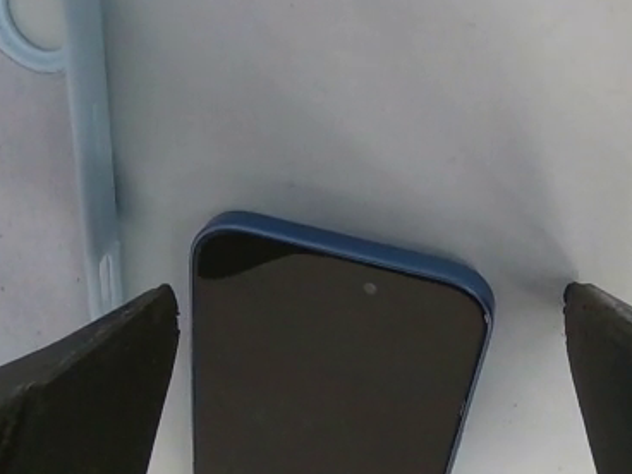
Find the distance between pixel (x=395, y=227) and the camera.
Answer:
The depth is 6.0 inches.
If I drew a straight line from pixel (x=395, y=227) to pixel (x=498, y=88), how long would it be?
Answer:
1.6 inches
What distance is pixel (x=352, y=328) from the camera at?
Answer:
It's roughly 6.4 inches from the lens.
